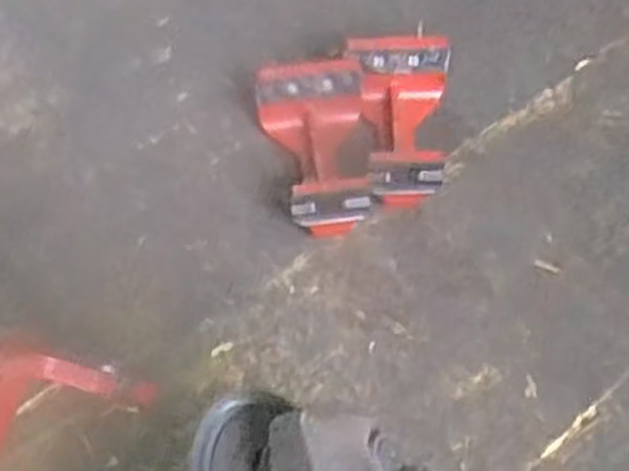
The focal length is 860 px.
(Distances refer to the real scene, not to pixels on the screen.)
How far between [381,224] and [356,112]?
0.137 meters

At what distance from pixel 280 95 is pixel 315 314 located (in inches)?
9.20

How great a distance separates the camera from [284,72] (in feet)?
2.869

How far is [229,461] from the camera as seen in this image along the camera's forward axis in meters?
0.709

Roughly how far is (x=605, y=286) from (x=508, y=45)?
1.054 ft

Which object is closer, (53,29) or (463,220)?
(463,220)

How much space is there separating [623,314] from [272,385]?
1.051ft

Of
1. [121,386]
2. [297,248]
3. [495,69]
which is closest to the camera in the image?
[121,386]

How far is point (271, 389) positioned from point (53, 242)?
27.1cm

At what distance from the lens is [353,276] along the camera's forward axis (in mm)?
812

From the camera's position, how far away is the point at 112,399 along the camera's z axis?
74.1cm

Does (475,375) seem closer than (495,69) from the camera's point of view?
Yes

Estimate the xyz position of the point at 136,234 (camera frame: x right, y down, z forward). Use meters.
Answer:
(-0.175, -0.001, 0.842)

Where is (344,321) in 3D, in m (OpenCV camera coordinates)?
(0.027, 0.078, 0.789)

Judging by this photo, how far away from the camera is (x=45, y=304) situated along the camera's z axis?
0.803 m

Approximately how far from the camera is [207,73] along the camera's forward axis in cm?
96.6

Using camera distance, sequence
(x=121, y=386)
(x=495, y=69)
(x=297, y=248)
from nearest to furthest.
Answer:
(x=121, y=386), (x=297, y=248), (x=495, y=69)

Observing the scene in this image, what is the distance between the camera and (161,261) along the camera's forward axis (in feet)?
2.703

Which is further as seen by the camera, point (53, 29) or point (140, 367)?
point (53, 29)

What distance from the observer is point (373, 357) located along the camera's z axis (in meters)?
0.769

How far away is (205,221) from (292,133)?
0.436 feet

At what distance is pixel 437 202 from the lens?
2.802ft

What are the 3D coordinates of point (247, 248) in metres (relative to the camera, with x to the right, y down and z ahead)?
(-0.064, 0.012, 0.825)
